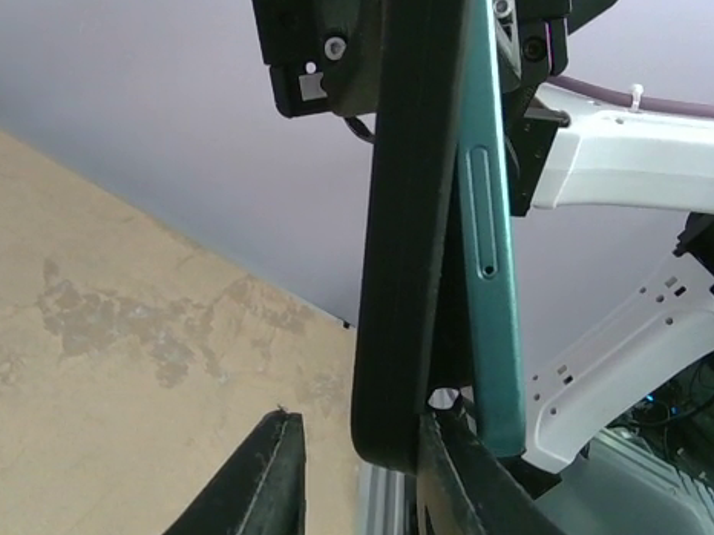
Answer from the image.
**Which is farther out, the surface at (710,457) or the teal phone at (492,247)?**
The surface at (710,457)

**In terms of distance to the camera, which is greater: the surface at (563,190) or the surface at (215,287)?**
The surface at (215,287)

**What's the range from the camera to the surface at (419,62)?**
81 mm

